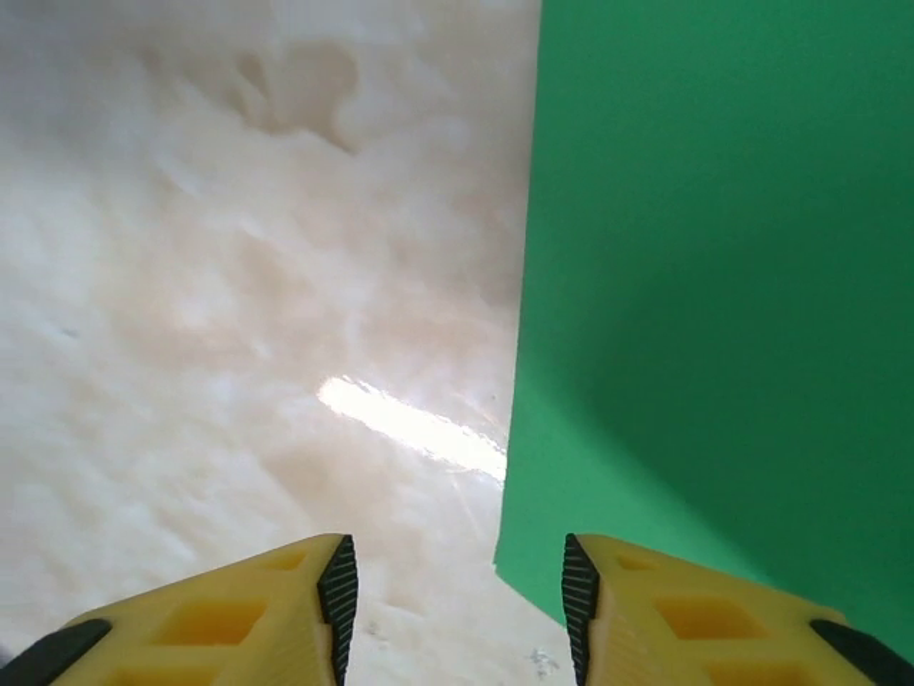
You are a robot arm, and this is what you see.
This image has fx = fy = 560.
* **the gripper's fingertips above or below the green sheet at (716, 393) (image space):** below
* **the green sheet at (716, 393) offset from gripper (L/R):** 6.1 cm to the right
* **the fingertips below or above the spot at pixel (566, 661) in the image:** above
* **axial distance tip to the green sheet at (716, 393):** 4.5 cm
